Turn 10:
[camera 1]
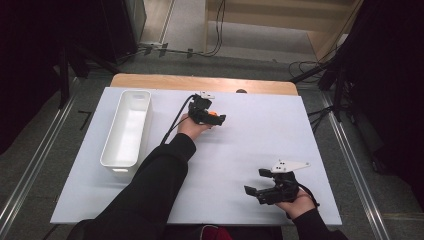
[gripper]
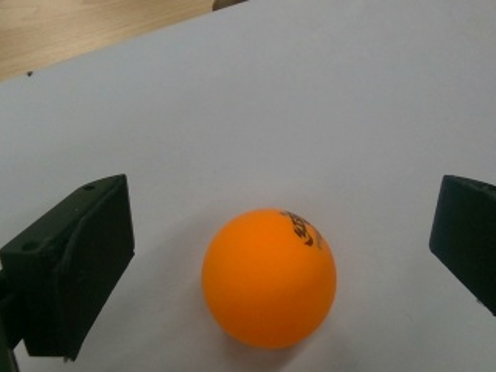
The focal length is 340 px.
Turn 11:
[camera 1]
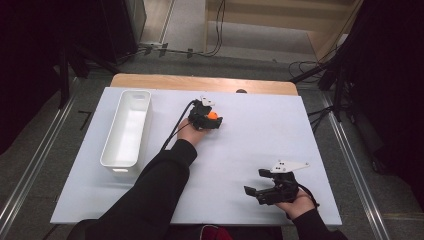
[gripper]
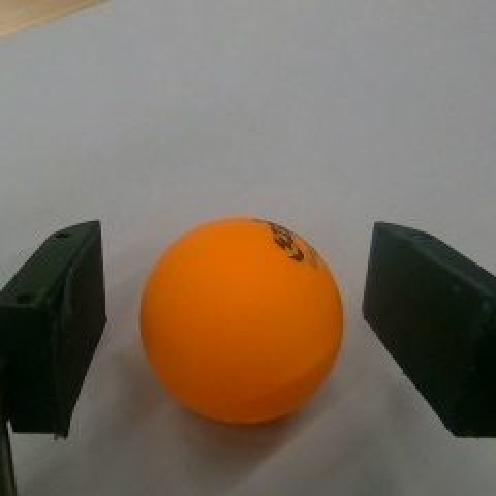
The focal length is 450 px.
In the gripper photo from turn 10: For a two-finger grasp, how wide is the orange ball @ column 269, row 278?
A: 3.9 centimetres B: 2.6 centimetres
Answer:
A
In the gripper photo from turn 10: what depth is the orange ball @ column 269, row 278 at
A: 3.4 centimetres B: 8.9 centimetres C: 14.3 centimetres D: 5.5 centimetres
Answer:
B
